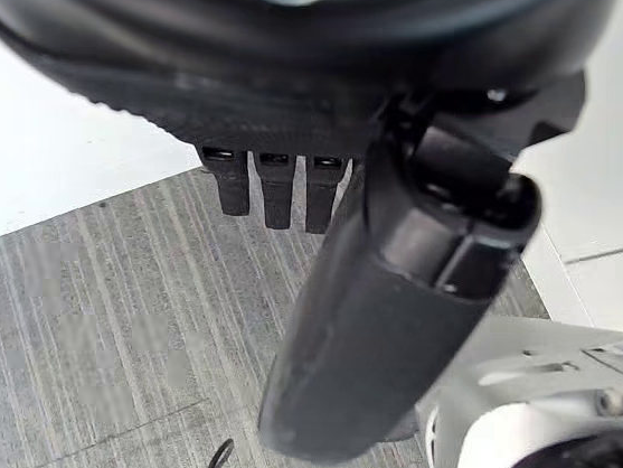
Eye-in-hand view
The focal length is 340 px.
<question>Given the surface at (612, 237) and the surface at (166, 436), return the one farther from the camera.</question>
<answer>the surface at (166, 436)</answer>
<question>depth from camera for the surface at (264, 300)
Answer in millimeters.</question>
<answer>672 millimeters</answer>
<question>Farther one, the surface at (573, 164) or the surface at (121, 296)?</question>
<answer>the surface at (121, 296)</answer>
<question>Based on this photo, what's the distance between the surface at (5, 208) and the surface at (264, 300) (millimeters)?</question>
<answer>452 millimeters</answer>
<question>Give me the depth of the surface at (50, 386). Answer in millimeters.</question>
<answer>647 millimeters</answer>
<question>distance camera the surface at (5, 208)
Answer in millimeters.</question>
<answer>570 millimeters</answer>
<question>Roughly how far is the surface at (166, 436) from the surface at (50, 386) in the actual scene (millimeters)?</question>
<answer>237 millimeters</answer>
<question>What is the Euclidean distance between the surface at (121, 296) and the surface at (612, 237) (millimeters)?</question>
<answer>830 millimeters</answer>
